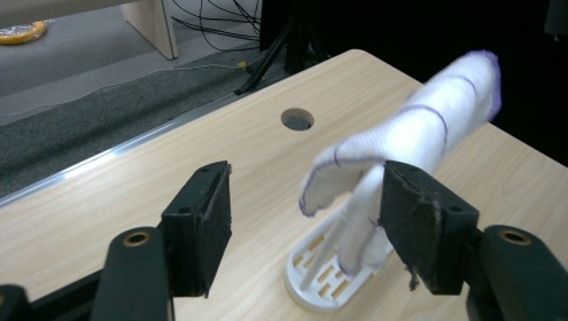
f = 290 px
how far away is the spot at x=117, y=12 from the camera in this shot
[mm] Just the number.
1772

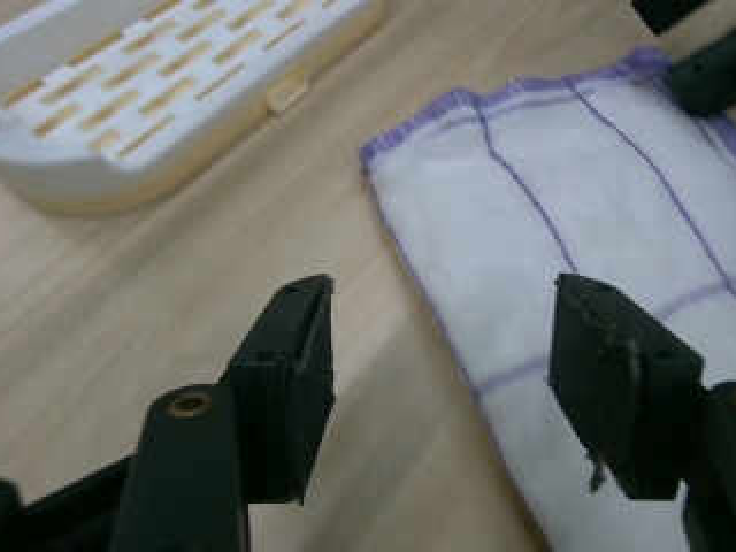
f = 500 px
how far away is the spot at x=162, y=371 from the camera in this shot
[mm] Just the number.
137

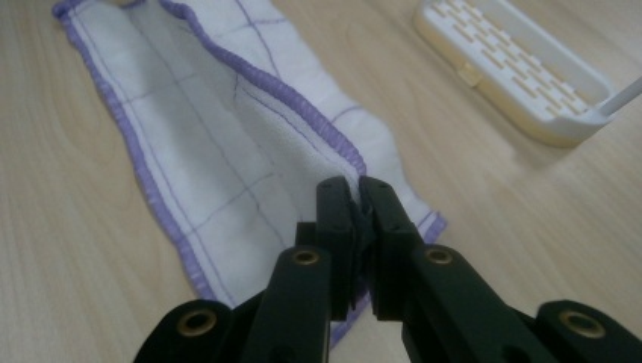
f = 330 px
how far away is the spot at x=61, y=235 from the camera in this shot
[mm] Just the number.
154

